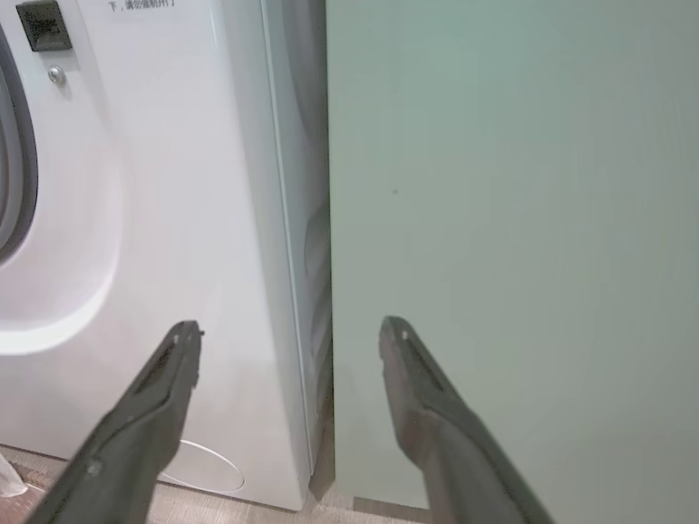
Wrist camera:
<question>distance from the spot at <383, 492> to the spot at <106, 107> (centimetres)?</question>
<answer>38</answer>
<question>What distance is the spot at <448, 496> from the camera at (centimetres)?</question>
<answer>7</answer>
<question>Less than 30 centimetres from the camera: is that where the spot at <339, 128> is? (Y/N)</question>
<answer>Y</answer>
